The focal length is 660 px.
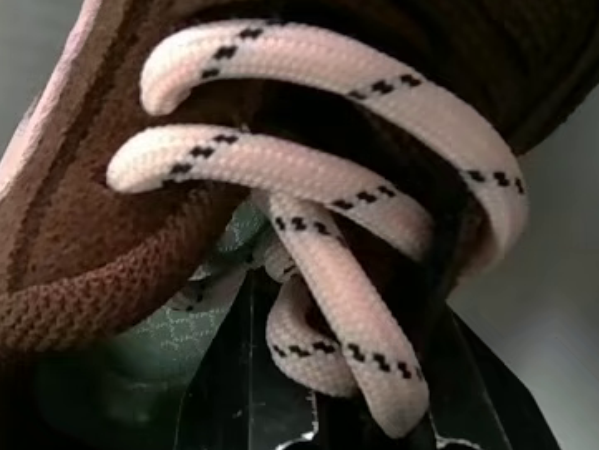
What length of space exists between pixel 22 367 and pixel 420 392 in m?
0.041

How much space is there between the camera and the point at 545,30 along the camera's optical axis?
0.071 metres

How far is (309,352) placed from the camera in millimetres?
64

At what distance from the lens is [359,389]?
0.213 feet

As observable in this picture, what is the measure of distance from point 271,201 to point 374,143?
11 millimetres

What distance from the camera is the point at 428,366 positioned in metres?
0.067

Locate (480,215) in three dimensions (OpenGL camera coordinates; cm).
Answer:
(1.7, 0.1, -6.3)

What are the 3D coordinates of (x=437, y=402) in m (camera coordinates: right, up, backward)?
(0.013, -0.017, -0.063)

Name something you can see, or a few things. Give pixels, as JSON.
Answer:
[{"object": "laces", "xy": [317, 216]}]

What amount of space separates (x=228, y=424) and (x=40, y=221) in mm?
28

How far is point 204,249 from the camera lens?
0.067 meters

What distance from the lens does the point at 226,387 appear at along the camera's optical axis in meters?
0.065

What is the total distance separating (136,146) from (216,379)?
0.081 feet

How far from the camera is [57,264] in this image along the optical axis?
6.5 centimetres

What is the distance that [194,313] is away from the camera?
0.332 ft
